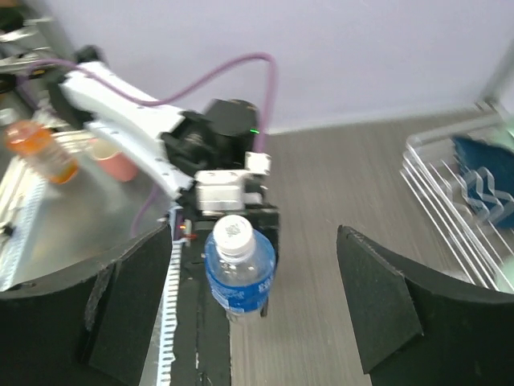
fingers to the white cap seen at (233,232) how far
Estimated at 8.8cm.
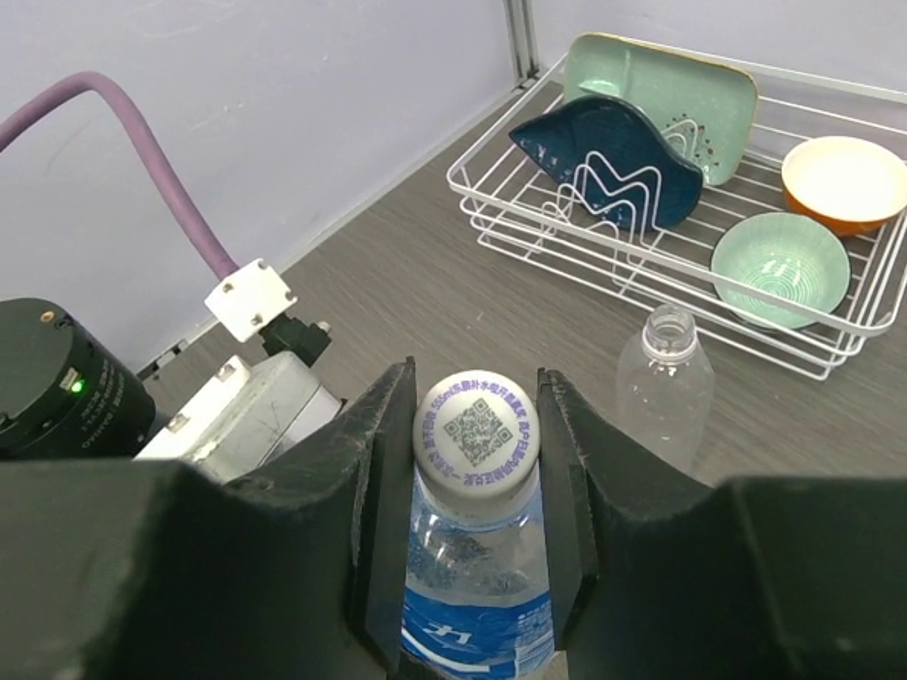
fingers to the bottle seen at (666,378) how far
Estimated at 24.0cm.
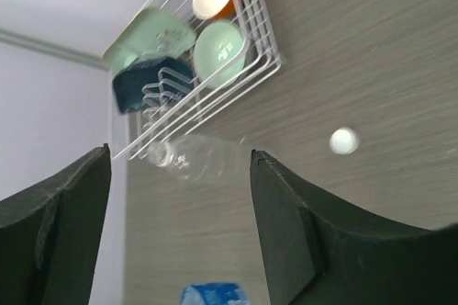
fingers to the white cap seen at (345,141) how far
Estimated at 36.3cm.
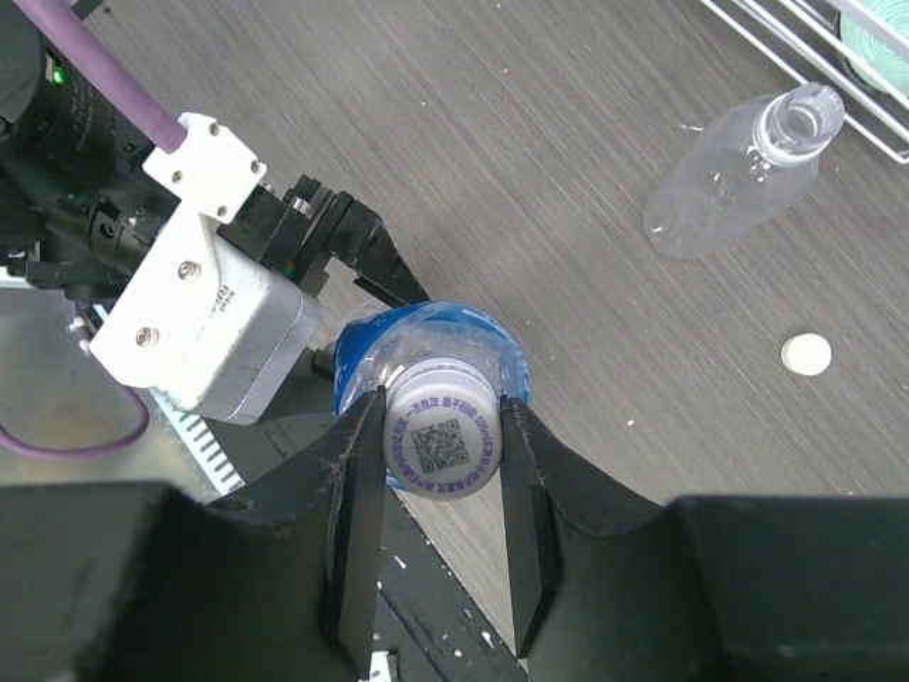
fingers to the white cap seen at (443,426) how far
Estimated at 1.8cm.
